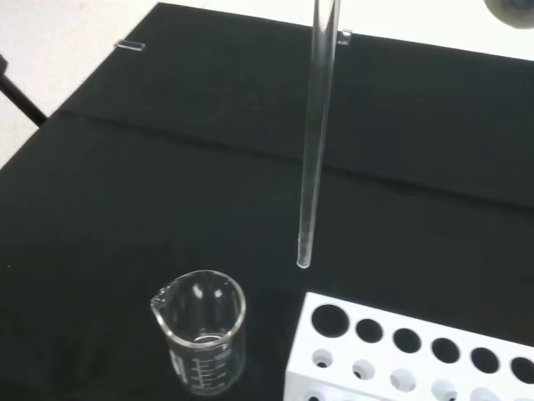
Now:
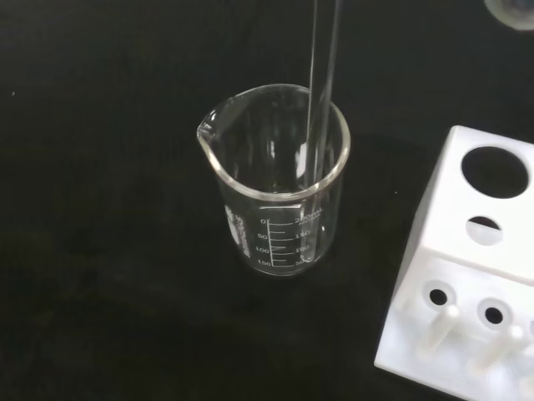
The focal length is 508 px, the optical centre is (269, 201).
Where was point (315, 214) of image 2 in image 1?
[227, 352]
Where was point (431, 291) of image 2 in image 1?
[310, 398]
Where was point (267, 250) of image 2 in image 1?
[198, 378]
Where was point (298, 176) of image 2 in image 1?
[219, 323]
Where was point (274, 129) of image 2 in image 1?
[201, 296]
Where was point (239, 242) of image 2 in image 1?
[180, 373]
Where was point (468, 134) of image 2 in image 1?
[315, 297]
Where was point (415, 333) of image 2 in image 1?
out of view
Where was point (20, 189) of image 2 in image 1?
[18, 342]
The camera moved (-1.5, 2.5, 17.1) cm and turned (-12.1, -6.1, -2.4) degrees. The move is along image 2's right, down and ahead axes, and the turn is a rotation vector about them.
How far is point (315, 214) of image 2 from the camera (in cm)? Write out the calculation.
Match in image 1: (227, 352)
Lens distortion: small
Corrected for the turn = (227, 352) rotated by (12.1, 6.1, 2.4) degrees = (278, 240)
Disparity in x = 278 − 315 = -37 px
Pixels from centre = 278 − 269 = 9 px
Depth = (focal length × move right − pixels from centre × move ahead) ÷ disparity = (508 × (-1.5) − 9 × 17.1) ÷ (-37) = (-762 − 153.9) ÷ (-37) = -915.9 ÷ (-37) = 24.8 cm
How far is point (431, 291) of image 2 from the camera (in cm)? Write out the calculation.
Match in image 1: (310, 398)
Lens distortion: small
Corrected for the turn = (310, 398) rotated by (12.1, 6.1, 2.4) degrees = (356, 287)
Disparity in x = 356 − 431 = -75 px
Pixels from centre = 356 − 269 = 87 px
Depth = (focal length × move right − pixels from centre × move ahead) ÷ disparity = (508 × (-1.5) − 87 × 17.1) ÷ (-75) = (-762 − 1487.7) ÷ (-75) = -2249.7 ÷ (-75) = 30.0 cm
